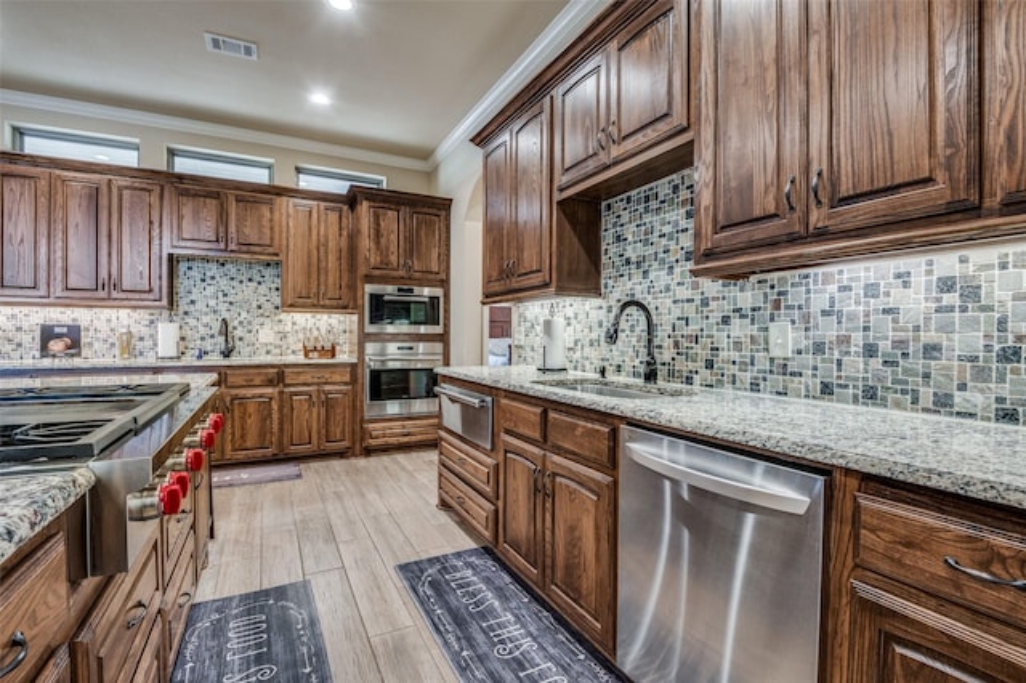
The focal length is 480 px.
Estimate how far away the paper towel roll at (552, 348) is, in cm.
281.6
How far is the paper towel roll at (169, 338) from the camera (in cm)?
426.4
